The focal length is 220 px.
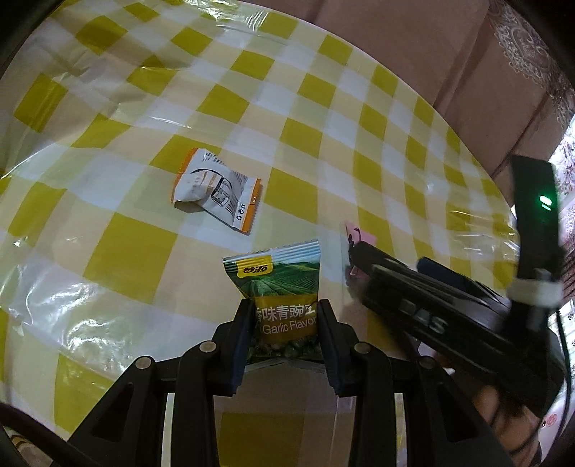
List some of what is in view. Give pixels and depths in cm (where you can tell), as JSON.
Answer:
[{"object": "counter", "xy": [323, 107], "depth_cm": 29.3}, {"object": "lace-patterned curtain", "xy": [521, 40]}, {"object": "upright green garlic-flavour pea packet", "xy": [278, 283], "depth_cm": 11.0}]

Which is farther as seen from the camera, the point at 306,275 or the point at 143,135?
the point at 143,135

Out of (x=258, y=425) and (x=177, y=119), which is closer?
(x=258, y=425)

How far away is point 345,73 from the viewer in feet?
0.957

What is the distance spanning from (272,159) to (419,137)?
0.333 metres

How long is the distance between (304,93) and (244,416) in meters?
0.391

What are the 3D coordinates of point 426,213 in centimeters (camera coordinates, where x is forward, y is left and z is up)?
(33.6, -25.6, 6.2)

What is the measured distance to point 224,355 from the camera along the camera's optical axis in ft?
0.245

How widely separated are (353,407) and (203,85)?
387 mm

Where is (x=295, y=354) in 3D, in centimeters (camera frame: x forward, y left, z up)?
(10.3, -0.6, -5.4)

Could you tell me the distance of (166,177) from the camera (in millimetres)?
163

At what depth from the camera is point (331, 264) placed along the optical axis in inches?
7.65

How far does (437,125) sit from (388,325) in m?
0.452

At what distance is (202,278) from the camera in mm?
140

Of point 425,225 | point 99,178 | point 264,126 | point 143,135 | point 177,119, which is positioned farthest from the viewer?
point 425,225

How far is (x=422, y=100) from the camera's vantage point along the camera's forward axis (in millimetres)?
328

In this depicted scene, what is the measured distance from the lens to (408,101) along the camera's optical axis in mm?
324

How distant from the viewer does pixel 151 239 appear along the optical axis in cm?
13.5
